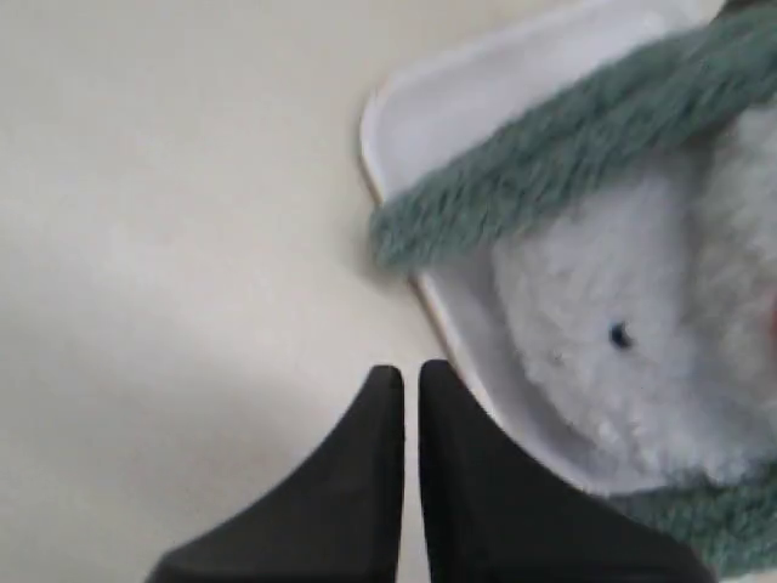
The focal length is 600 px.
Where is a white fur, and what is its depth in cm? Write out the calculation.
Location: (605, 266)
Endpoints: (588, 197), (664, 476)
Size in pixels = sqrt((664 - 588)^2 + (476 - 197)^2) = 289 px
True size: about 9.7 cm
Depth = focal length * true size / size in pixels = 600 * 9.7 / 289 = 20.1 cm
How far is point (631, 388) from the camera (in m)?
0.191
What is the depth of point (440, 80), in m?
0.280
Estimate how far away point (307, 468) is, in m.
0.078
